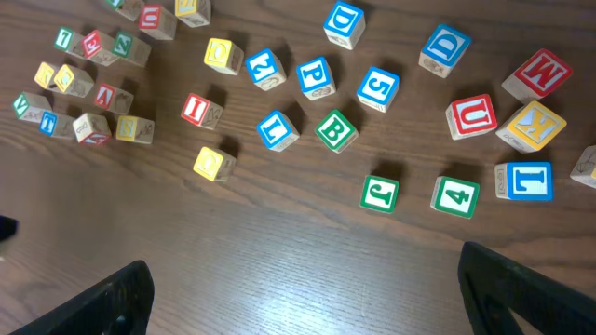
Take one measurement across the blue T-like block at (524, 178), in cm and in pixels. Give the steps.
Actual size ≈ 3.1 cm
Edges: (524, 162), (524, 200)
Size in pixels = 200 - 162 = 38 px
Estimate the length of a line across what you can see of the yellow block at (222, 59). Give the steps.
Actual size ≈ 3.7 cm
Edges: (219, 72), (229, 40)
Size in pixels = sqrt((229 - 219)^2 + (72 - 40)^2) = 34 px
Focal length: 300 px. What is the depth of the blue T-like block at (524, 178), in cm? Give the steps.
Distance from the camera = focal length * actual size / size in pixels = 300 * 3.1 / 38 = 24.5 cm
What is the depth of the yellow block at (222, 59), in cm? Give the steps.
Distance from the camera = focal length * actual size / size in pixels = 300 * 3.7 / 34 = 32.6 cm
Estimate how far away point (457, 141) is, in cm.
28.5
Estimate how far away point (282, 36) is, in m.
0.346
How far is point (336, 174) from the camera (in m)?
0.318
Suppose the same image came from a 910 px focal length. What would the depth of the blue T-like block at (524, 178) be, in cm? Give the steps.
Distance from the camera = focal length * actual size / size in pixels = 910 * 3.1 / 38 = 74.2 cm
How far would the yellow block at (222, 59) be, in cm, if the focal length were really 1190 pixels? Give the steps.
Distance from the camera = focal length * actual size / size in pixels = 1190 * 3.7 / 34 = 129.5 cm
